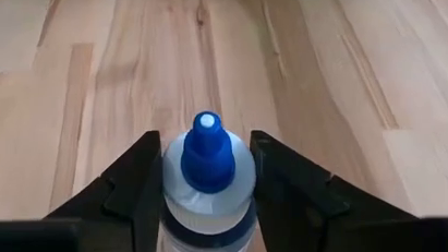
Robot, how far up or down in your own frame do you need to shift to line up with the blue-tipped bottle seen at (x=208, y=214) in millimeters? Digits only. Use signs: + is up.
-7
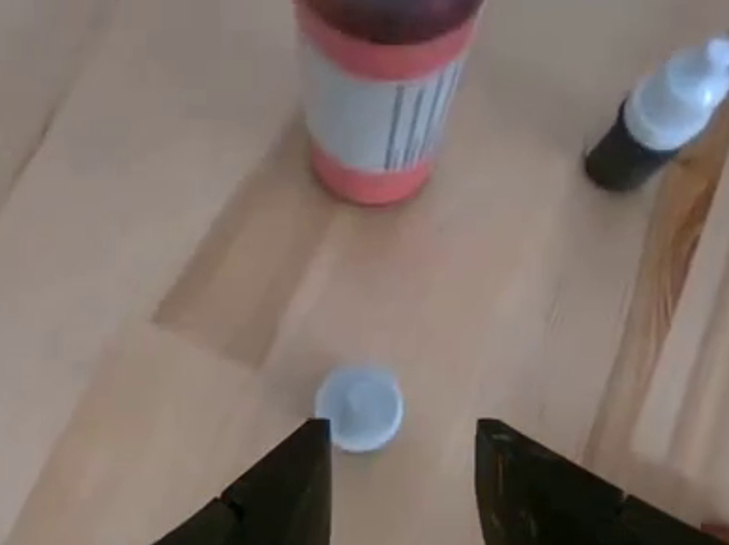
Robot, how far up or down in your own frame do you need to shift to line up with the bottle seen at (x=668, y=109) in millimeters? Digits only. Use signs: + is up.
56
